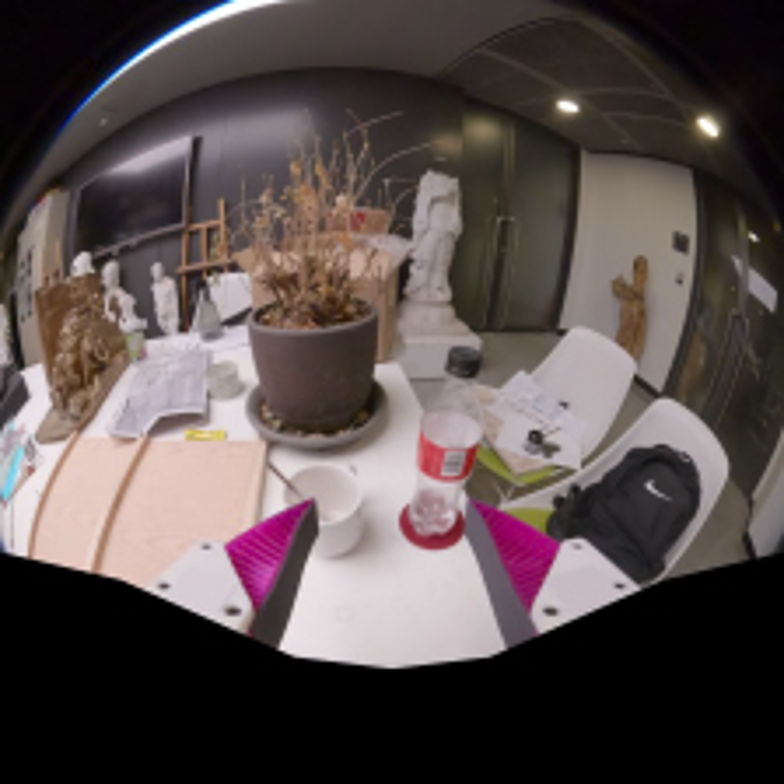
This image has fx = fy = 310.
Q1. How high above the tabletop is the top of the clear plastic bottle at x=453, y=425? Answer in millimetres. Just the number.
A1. 246

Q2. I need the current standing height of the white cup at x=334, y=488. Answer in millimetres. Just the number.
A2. 89

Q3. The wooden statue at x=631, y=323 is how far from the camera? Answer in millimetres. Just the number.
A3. 2183

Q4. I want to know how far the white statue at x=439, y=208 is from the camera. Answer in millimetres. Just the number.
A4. 1867

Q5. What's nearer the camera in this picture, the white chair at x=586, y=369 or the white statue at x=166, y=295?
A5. white chair

